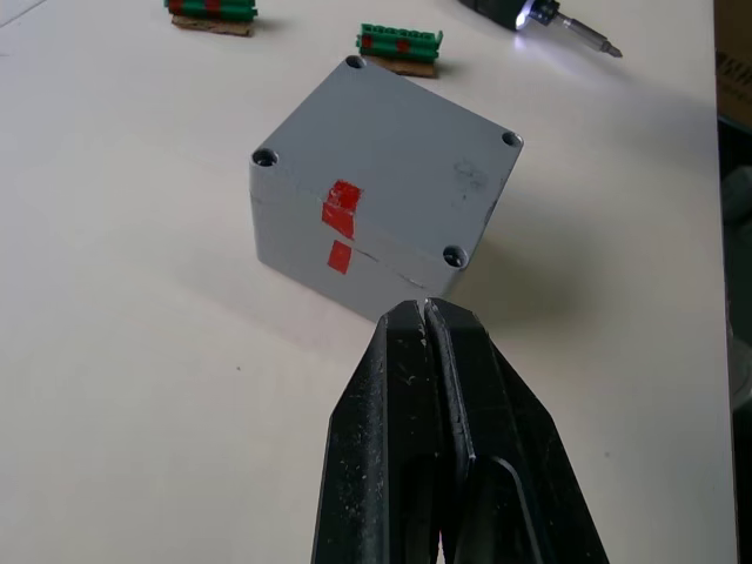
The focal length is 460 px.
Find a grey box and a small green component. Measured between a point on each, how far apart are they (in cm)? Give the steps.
Grey box: pixel (377, 185), depth ≈ 15.0 cm
Small green component: pixel (377, 40), depth ≈ 25.6 cm
Difference in the image plane ≈ 10.4 cm
Depth difference = 25.6 - 15.0 = 10.6 cm
Distance = √(difference in the image plane² + depth difference²) = √(10.4² + 10.6²) = 14.8 cm
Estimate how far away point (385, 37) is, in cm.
25.5
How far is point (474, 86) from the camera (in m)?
0.27
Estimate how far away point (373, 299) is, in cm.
17.2
